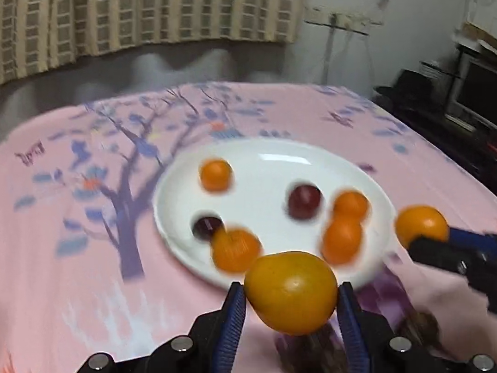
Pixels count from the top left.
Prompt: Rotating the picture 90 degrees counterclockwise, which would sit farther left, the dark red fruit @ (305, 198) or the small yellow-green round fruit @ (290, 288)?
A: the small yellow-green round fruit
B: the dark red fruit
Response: B

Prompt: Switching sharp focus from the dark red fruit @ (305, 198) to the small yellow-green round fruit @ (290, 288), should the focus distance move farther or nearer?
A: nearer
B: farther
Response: A

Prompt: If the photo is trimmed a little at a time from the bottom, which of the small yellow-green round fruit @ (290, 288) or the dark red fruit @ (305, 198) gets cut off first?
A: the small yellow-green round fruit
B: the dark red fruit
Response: A

